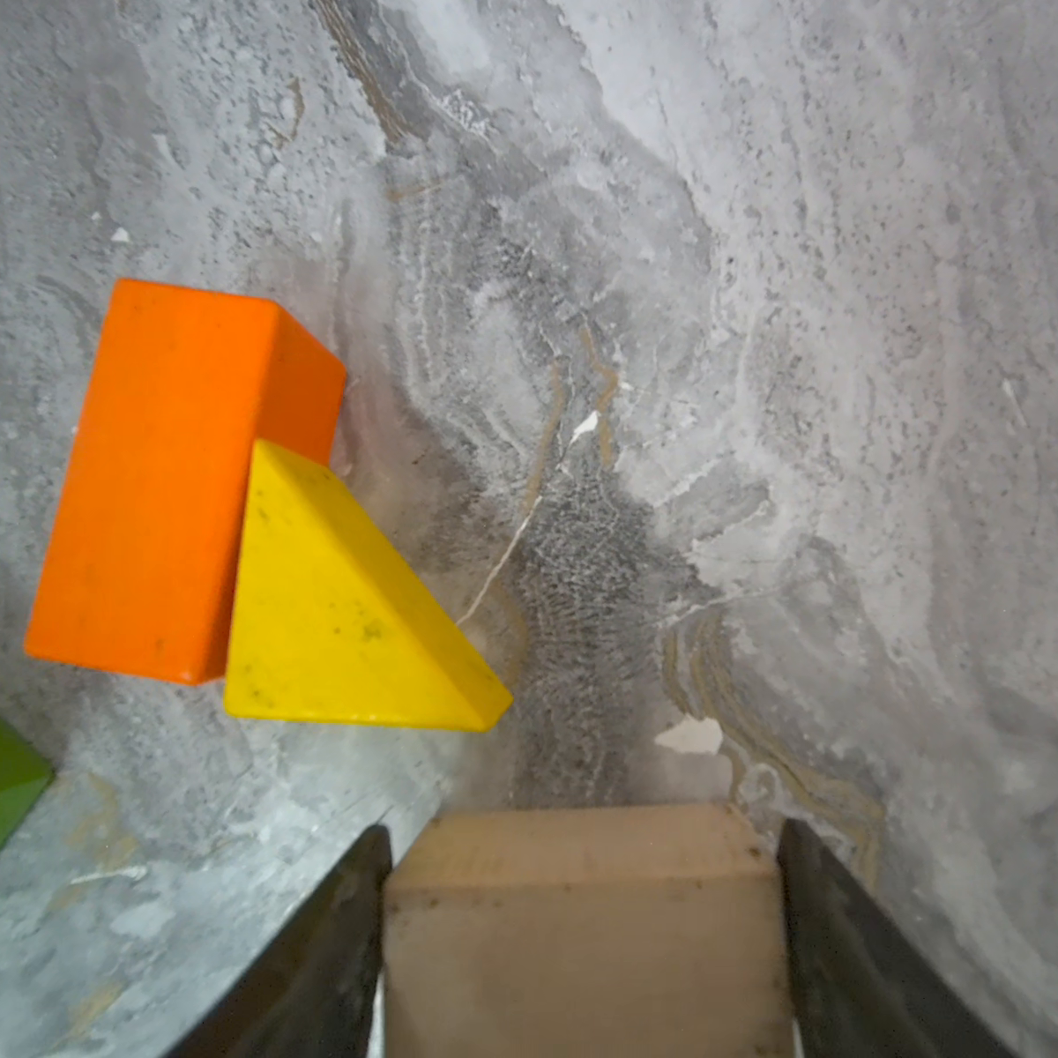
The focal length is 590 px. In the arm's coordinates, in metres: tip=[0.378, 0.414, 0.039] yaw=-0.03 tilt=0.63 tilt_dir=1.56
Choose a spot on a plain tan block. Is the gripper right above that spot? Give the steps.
Plain tan block: pixel (581, 923)
Going straight down, the gripper lands at: (593, 859)
Gap right in the picture: about -0.002 m
Gap up in the picture: about -0.001 m
Picture right, in the arm's axes = (cos(yaw), sin(yaw)) = (cos(-0.03), sin(-0.03)) = (1.000, -0.030)
Picture up, in the arm's axes = (-sin(yaw), cos(yaw)) = (0.030, 1.000)
Move = gap right * picture right + gap up * picture up = -0.002 * (1.000, -0.030) + (-0.001) * (0.030, 1.000) = (-0.002, -0.001) m
Goal = tip + move = (0.378, 0.414) + (-0.002, -0.001) = (0.376, 0.413) m
Distance to move = sqrt((-0.002)^2 + (-0.001)^2) = 0.002 m
Lined up (within 0.02 m)? 0.002 < 0.02, so yes
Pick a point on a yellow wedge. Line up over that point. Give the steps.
Yellow wedge: pixel (334, 606)
Going straight down, the gripper lands at: (593, 859)
Gap right in the picture: about -0.040 m
Gap up in the picture: about 0.037 m
Picture right, in the arm's axes = (cos(yaw), sin(yaw)) = (cos(-0.03), sin(-0.03)) = (1.000, -0.030)
Picture up, in the arm's axes = (-sin(yaw), cos(yaw)) = (0.030, 1.000)
Move = gap right * picture right + gap up * picture up = -0.040 * (1.000, -0.030) + 0.037 * (0.030, 1.000) = (-0.039, 0.038) m
Goal = tip + move = (0.378, 0.414) + (-0.039, 0.038) = (0.339, 0.452) m
Distance to move = sqrt((-0.039)^2 + 0.038^2) = 0.054 m
Lined up to begin with (within 0.02 m)? 0.054 >= 0.02, so no
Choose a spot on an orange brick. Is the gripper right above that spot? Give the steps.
Orange brick: pixel (162, 487)
Going straight down, the gripper lands at: (593, 859)
Gap right in the picture: about -0.069 m
Gap up in the picture: about 0.054 m
Picture right, in the arm's axes = (cos(yaw), sin(yaw)) = (cos(-0.03), sin(-0.03)) = (1.000, -0.030)
Picture up, in the arm's axes = (-sin(yaw), cos(yaw)) = (0.030, 1.000)
Move = gap right * picture right + gap up * picture up = -0.069 * (1.000, -0.030) + 0.054 * (0.030, 1.000) = (-0.067, 0.056) m
Goal = tip + move = (0.378, 0.414) + (-0.067, 0.056) = (0.311, 0.470) m
Distance to move = sqrt((-0.067)^2 + 0.056^2) = 0.087 m
Lined up (within 0.02 m)? 0.087 >= 0.02, so no
